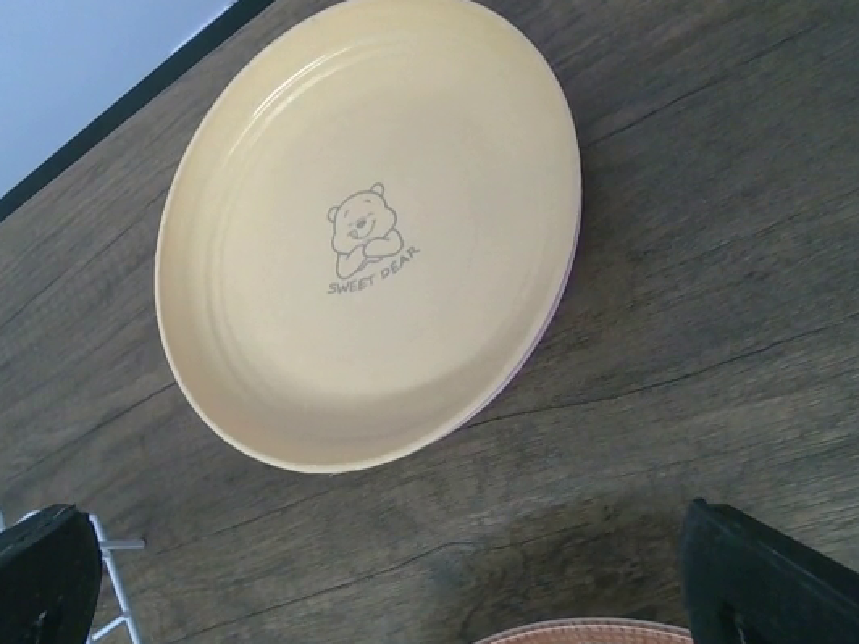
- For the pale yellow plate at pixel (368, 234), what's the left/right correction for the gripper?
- Left by 0.3 in
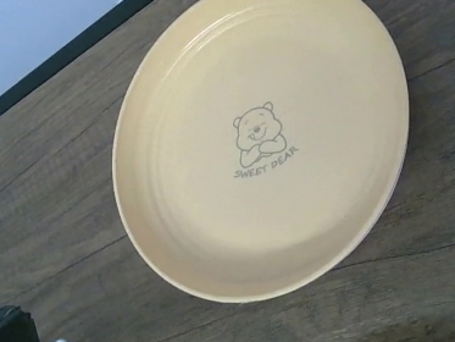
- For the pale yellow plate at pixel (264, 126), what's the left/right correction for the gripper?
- Right by 0.2 in
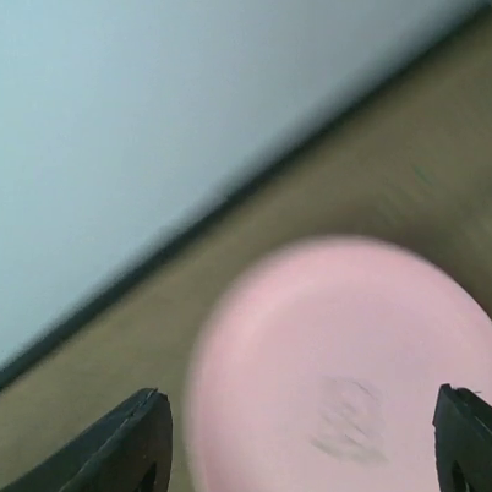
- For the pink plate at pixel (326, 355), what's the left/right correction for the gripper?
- Right by 0.6 in
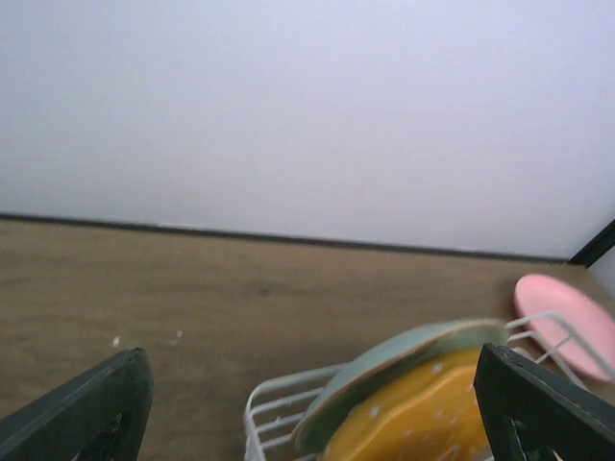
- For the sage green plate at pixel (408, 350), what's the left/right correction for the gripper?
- Right by 2.4 in
